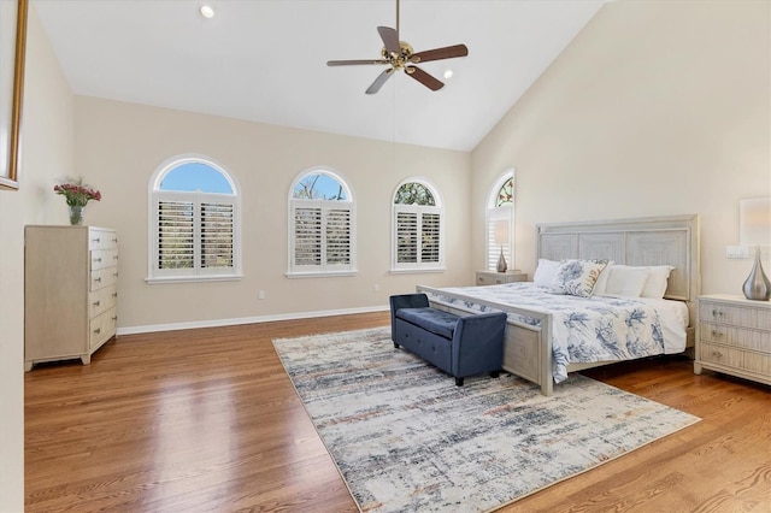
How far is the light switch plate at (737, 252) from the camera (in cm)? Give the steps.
Edge pixels: (725, 252), (749, 252)
Actual span ≈ 23.1 cm
Span in the image = 749 - 725 = 24 px
Focal length ≈ 360 px
Depth = focal length * actual span / span in the image = 360 * 23.1 / 24 = 346.5 cm
